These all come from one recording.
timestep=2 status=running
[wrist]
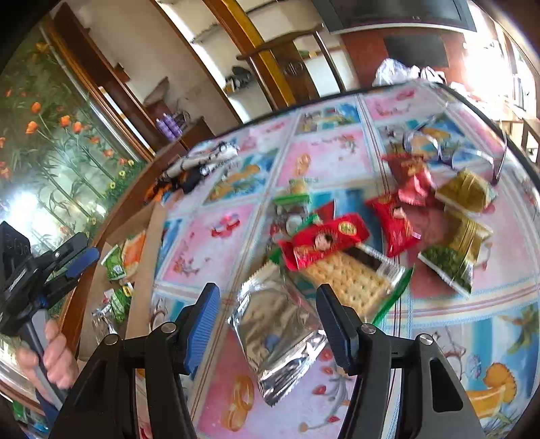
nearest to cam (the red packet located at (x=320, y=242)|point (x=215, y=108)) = The red packet located at (x=320, y=242).
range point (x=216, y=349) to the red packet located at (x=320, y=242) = 132 mm.
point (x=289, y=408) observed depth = 109 mm.
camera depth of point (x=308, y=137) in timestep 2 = 327 mm.
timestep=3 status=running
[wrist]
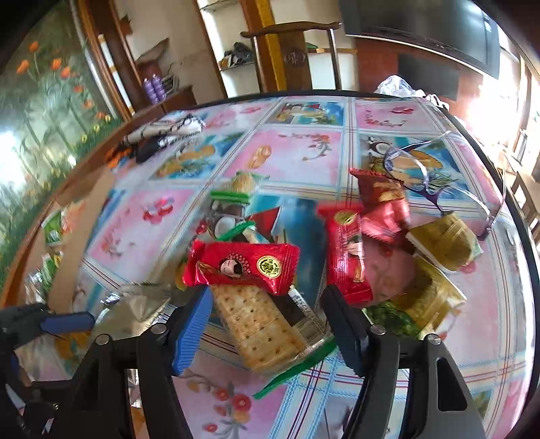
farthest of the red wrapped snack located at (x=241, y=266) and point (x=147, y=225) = Point (x=147, y=225).
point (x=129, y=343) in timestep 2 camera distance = 63 mm.
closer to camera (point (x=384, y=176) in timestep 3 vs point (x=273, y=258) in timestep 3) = Point (x=273, y=258) in timestep 3.
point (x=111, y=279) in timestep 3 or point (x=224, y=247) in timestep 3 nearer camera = Point (x=224, y=247) in timestep 3.
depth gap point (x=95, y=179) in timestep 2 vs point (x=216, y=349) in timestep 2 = 769 mm.
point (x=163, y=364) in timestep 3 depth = 54 mm.
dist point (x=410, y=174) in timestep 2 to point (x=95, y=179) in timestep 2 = 1464 mm.
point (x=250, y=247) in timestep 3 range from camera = 112 mm.
